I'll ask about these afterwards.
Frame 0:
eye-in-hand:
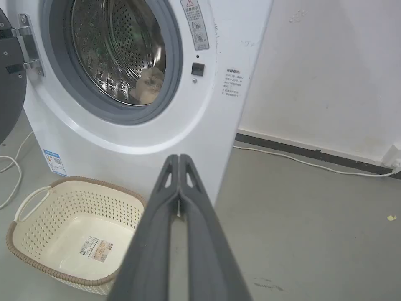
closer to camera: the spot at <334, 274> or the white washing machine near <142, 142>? The white washing machine near <142, 142> is closest.
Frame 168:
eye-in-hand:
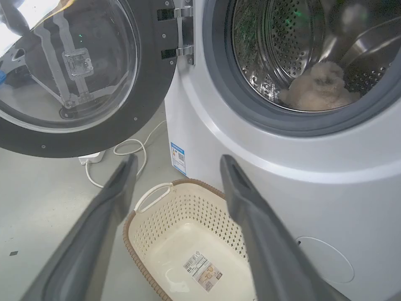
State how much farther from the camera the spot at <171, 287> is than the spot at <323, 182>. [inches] Just about 3.9 in.
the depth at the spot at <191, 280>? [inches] Maybe 18.9 in.
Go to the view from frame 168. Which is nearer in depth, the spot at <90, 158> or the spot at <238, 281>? The spot at <238, 281>, it seems.
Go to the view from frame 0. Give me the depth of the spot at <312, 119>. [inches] 36.3 in.
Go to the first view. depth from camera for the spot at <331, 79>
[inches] Depth: 32.3 in.
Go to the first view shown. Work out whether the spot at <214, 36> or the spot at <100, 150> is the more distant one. It's the spot at <100, 150>.
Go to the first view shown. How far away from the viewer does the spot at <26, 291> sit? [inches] Approximately 17.4 in.
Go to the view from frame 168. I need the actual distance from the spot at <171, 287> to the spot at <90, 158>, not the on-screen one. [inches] Just about 23.4 in.
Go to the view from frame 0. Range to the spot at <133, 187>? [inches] It's about 24.2 in away.
